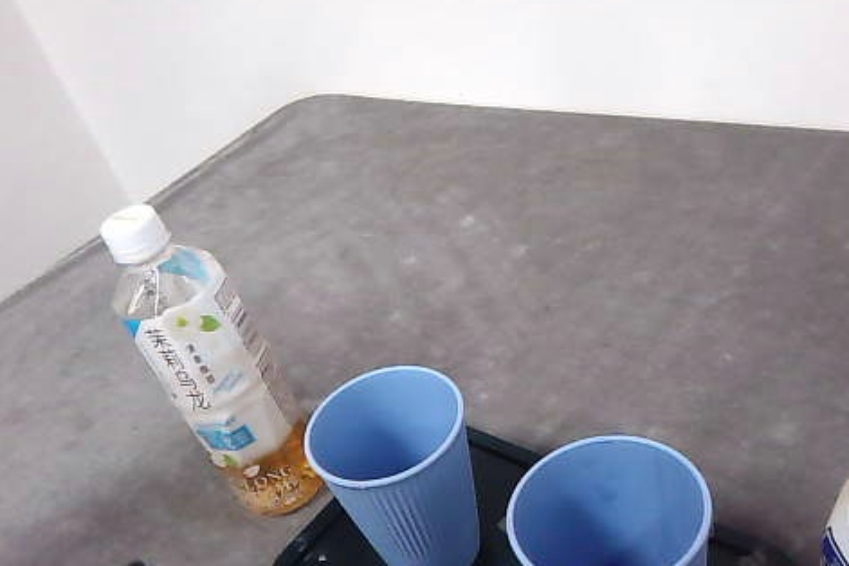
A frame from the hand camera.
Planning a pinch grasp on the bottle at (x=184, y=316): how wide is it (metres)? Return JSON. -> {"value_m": 0.056}
